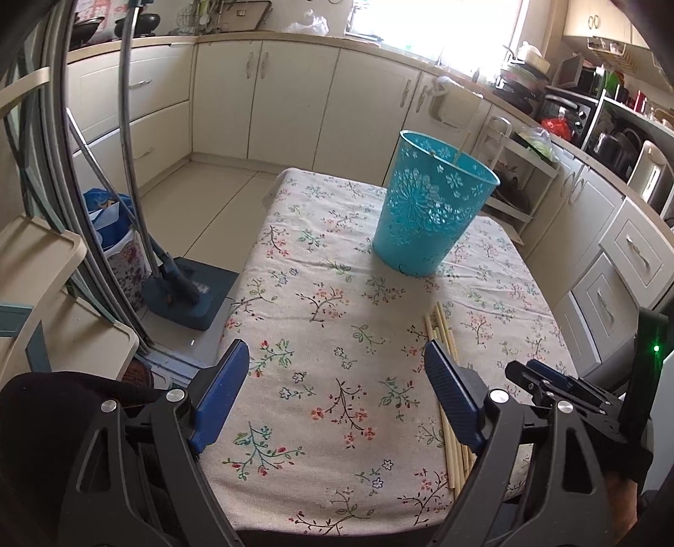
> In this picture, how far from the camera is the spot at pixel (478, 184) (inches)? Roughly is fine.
It's 9 in away.
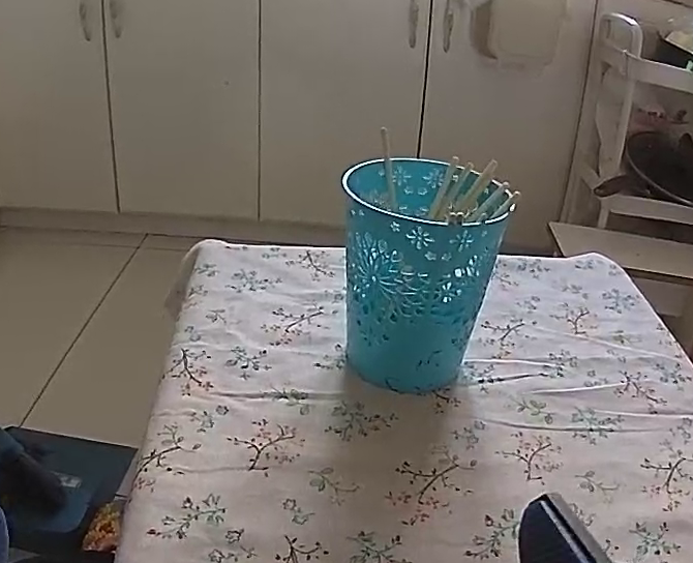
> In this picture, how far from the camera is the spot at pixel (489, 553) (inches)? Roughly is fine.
It's 15 in away.
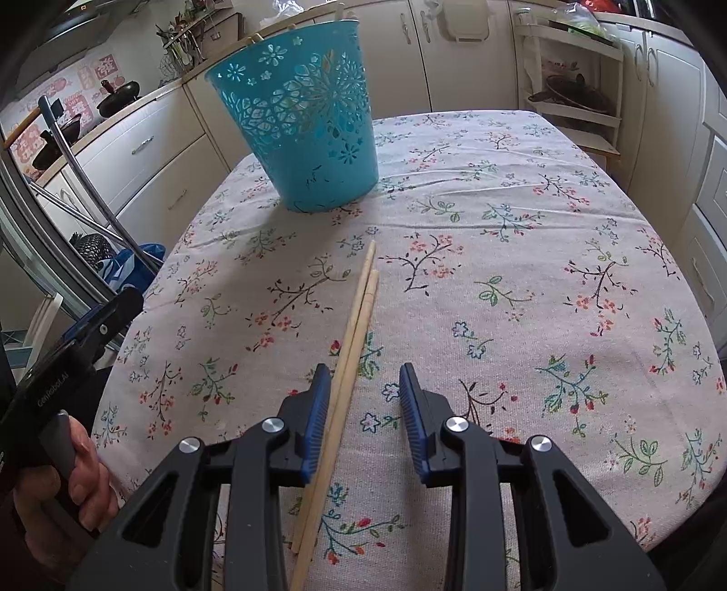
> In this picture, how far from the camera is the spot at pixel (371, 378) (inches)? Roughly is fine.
It's 5 in away.
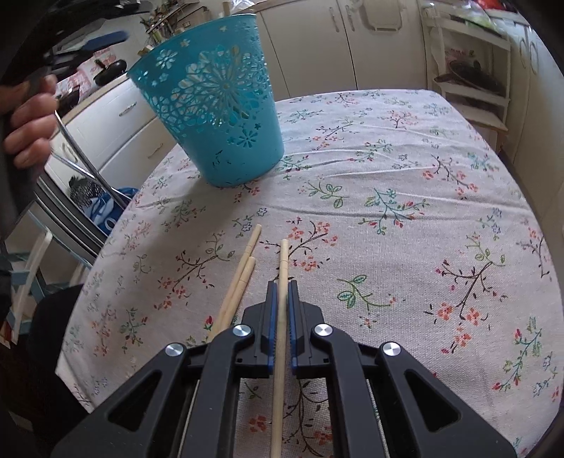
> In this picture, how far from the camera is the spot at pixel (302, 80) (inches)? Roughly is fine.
It's 36 in away.
